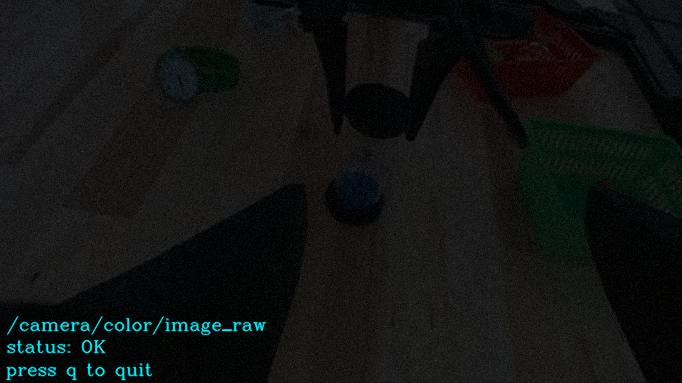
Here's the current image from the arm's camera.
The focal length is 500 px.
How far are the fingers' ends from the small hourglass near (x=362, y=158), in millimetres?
About 251 mm
